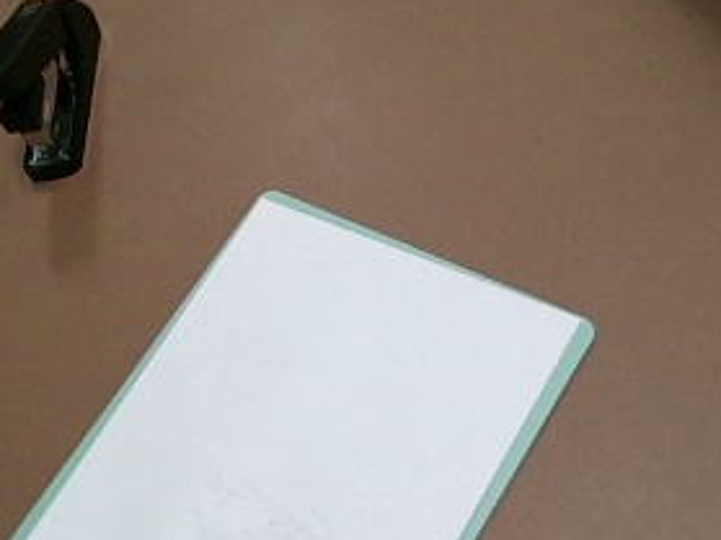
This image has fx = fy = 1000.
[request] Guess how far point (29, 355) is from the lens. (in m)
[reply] Approximately 0.60 m.
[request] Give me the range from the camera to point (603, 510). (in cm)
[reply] Approximately 46 cm.
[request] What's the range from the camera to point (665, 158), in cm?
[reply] Approximately 55 cm.
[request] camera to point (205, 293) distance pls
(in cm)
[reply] Approximately 59 cm.
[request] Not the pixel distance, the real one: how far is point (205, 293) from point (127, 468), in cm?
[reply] Approximately 11 cm.
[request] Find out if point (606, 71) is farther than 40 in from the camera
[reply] No.
